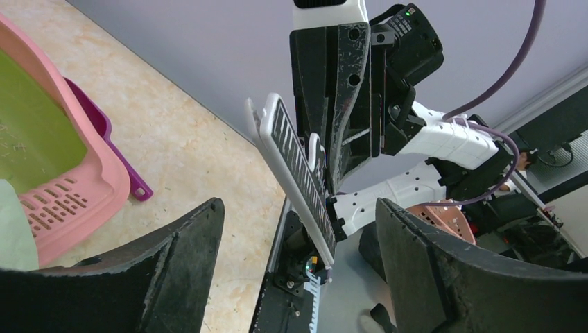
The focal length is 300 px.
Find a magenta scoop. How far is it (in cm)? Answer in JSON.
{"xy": [141, 192], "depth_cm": 47.3}
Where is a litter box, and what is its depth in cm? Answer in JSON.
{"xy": [68, 209], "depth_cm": 31.9}
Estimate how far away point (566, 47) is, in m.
0.635
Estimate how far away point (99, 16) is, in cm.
71.4
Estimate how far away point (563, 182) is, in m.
3.833
